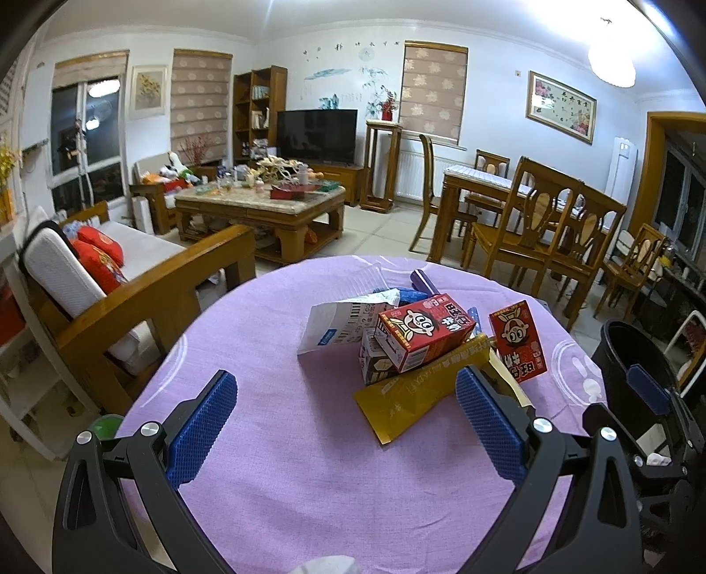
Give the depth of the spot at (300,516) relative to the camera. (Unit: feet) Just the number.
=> 0.5
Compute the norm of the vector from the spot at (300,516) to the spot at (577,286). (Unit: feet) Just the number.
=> 7.5
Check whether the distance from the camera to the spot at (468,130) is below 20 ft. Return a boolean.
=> true
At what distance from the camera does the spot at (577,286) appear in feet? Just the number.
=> 5.0
